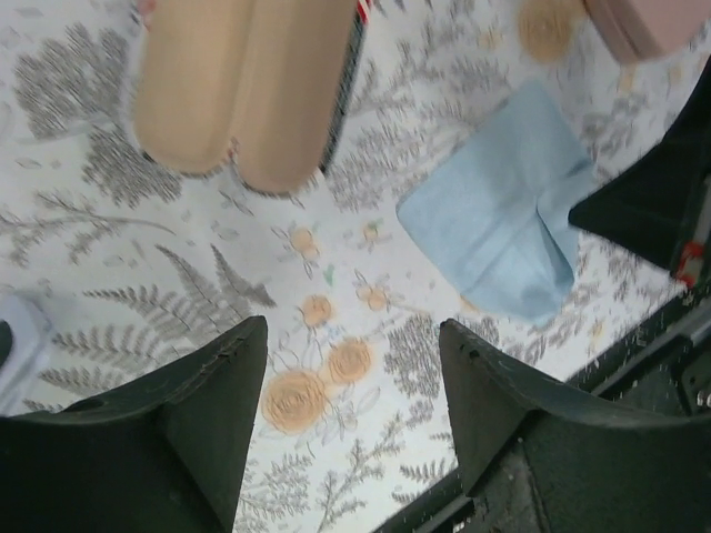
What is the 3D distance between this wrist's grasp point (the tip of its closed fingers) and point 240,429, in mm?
49

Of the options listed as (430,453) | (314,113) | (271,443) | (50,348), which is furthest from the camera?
(430,453)

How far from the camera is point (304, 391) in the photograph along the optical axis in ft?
0.874

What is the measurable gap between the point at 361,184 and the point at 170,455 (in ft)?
0.676

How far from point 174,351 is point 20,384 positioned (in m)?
0.069

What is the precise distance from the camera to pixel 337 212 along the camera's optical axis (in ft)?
0.845

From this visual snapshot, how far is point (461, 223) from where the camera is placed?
0.931 feet

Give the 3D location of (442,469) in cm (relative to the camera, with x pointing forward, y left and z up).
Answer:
(30.5, -6.1, -14.1)

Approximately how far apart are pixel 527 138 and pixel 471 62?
0.205ft

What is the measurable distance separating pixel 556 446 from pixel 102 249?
9.05 inches

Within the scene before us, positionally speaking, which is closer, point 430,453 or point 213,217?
point 213,217

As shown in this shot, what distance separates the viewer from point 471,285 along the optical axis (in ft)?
0.957

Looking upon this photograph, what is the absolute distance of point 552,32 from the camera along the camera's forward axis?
28.6 centimetres

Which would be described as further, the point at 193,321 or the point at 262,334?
the point at 193,321

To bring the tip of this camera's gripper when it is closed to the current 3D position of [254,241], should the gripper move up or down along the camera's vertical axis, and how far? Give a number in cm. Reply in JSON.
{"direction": "up", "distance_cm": 3.6}

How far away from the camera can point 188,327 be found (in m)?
0.241

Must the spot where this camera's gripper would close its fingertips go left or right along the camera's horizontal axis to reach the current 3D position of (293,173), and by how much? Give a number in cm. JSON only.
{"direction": "left", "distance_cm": 2.8}

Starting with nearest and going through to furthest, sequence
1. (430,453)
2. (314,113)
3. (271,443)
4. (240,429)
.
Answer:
1. (240,429)
2. (314,113)
3. (271,443)
4. (430,453)

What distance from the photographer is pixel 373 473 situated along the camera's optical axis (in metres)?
0.289

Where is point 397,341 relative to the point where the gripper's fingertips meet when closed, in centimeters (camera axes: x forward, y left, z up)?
(13.2, -2.8, -2.7)

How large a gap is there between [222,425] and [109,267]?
0.161m

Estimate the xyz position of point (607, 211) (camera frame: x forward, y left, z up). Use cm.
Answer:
(24.4, -14.2, 3.4)

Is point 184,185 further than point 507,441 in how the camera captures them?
Yes

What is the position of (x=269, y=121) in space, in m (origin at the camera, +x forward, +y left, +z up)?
(0.220, 0.045, 0.076)

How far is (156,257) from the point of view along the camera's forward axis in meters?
0.231

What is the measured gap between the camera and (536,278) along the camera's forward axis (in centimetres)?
30.7
